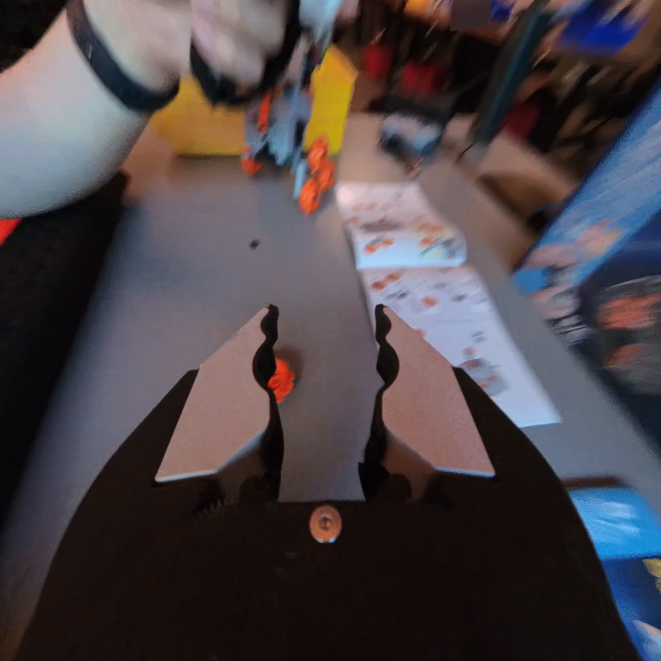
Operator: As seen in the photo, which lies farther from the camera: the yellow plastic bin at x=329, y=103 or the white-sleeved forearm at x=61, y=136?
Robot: the yellow plastic bin
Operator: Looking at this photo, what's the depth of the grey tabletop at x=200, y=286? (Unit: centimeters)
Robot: 27.3 cm
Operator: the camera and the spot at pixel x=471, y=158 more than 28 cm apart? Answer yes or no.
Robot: yes
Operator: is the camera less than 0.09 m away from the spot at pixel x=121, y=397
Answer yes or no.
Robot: no
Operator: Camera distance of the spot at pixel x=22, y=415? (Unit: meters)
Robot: 0.170 m
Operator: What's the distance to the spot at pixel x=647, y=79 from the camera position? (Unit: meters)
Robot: 1.868 m
